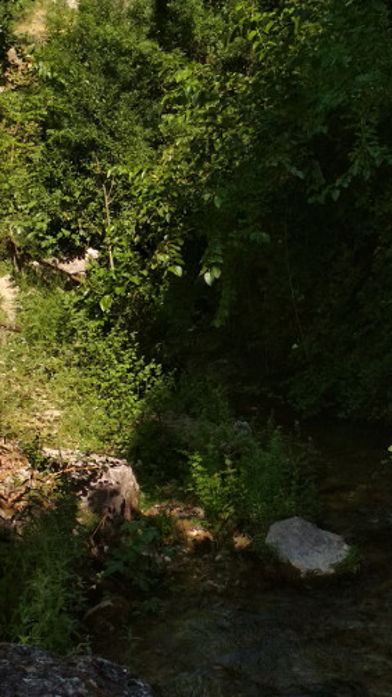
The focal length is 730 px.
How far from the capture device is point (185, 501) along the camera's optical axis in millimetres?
7049

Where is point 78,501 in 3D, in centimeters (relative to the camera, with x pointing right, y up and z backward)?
(-97, -127, -598)

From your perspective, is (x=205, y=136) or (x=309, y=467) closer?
(x=309, y=467)

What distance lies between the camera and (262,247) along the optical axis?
30.5 ft

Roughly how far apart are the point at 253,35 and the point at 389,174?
96.6 inches

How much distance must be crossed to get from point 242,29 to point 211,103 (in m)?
1.13

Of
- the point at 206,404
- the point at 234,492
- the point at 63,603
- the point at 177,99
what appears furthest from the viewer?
the point at 177,99

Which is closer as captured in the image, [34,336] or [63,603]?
[63,603]

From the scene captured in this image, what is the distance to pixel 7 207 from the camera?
1008 cm

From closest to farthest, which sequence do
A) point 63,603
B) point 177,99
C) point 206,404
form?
1. point 63,603
2. point 206,404
3. point 177,99

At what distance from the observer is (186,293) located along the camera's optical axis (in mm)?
10260

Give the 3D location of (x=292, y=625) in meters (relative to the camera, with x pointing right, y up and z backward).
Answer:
(0.67, -1.93, -5.07)

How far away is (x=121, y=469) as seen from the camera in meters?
6.54

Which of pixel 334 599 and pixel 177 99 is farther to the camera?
pixel 177 99

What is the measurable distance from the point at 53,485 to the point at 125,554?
84 centimetres

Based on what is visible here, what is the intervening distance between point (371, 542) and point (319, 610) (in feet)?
3.39

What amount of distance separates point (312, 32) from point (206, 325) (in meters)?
4.07

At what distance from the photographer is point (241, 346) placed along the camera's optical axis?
1031cm

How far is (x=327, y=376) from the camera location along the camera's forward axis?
8811 millimetres

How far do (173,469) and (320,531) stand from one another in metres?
2.17

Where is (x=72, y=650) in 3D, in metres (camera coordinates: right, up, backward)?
(-0.80, -1.97, -4.71)

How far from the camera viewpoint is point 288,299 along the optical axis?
9385 mm

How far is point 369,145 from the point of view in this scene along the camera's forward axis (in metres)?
7.54
